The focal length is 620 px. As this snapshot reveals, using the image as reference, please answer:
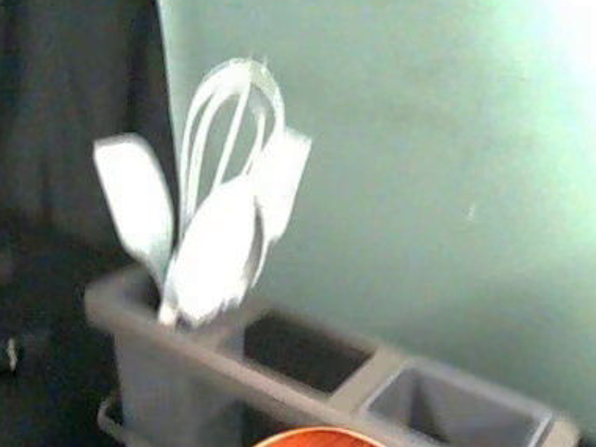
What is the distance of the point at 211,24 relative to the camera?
0.909m

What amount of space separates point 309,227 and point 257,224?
668mm

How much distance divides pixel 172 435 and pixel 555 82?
566mm

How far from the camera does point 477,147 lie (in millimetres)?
755

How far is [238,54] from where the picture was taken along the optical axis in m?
0.900

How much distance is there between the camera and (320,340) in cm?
30.0

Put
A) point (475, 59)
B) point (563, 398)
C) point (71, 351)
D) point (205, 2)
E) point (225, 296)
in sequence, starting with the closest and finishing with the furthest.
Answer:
1. point (225, 296)
2. point (71, 351)
3. point (475, 59)
4. point (563, 398)
5. point (205, 2)

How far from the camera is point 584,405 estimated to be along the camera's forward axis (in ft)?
2.559

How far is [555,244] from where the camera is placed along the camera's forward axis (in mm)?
738

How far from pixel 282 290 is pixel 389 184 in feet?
0.881

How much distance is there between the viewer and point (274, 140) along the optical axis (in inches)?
11.78

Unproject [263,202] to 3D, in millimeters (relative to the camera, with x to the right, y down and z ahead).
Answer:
(-16, -9, 290)

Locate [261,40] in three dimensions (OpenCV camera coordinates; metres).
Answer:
(-0.050, -0.248, 0.871)

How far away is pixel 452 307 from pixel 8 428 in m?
0.584

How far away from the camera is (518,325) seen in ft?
2.605

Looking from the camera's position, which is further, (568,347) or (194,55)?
(194,55)

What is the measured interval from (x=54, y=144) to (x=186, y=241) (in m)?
0.707

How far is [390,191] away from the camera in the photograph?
2.742 feet

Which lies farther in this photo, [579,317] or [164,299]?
[579,317]

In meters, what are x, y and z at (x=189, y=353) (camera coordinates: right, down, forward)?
(-0.049, 0.059, 0.274)

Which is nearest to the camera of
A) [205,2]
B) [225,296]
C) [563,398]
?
[225,296]

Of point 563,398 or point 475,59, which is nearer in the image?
point 475,59

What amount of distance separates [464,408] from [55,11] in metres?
0.792
